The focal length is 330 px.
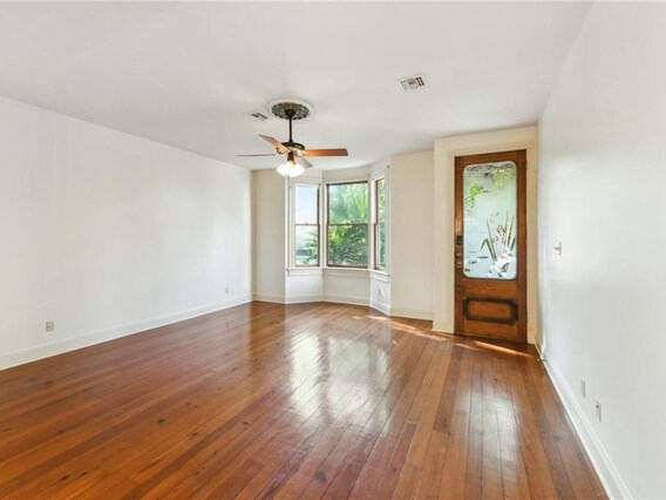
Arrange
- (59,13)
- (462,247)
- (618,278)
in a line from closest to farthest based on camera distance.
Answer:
1. (618,278)
2. (59,13)
3. (462,247)

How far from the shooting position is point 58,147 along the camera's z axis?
12.6ft

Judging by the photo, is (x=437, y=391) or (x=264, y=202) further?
(x=264, y=202)

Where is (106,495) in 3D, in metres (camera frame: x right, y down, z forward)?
(-1.18, 1.28, 1.71)

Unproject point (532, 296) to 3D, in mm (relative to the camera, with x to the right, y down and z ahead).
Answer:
(2520, 584, 4242)

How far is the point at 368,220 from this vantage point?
21.7ft

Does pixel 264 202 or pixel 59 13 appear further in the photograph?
pixel 264 202

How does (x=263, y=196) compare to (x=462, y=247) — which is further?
(x=263, y=196)

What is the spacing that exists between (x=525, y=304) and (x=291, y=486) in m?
3.71

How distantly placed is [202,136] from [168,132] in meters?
0.43

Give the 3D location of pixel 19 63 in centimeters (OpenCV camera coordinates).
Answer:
(-259, -153, 270)

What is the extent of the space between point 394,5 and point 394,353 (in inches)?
130

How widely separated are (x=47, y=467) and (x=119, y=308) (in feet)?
9.58

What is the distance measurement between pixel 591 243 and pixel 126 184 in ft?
17.1

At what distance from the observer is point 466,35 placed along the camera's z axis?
234 cm

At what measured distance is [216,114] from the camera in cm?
380

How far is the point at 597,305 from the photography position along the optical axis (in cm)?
201

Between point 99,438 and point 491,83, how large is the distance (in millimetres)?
4217

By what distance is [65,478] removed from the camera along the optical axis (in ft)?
6.05

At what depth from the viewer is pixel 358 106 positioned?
3.54 m

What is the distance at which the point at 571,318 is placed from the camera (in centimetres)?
257

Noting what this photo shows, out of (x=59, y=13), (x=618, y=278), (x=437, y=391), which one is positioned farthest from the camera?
(x=437, y=391)

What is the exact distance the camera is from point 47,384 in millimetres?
3048
